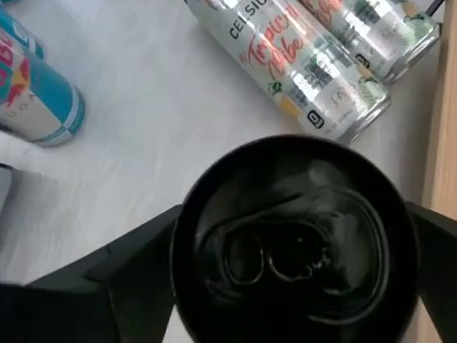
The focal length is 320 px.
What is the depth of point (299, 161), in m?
0.077
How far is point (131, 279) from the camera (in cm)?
6.6
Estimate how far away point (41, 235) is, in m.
0.222
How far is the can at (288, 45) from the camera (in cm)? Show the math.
Real size ≈ 5.3 cm
Edges: (255, 79), (316, 18)
Apparent size = √((316 − 255)² + (79 − 18)²) = 86 px
Depth = focal length × real size / apparent size = 320 × 5.3 / 86 = 19.7 cm
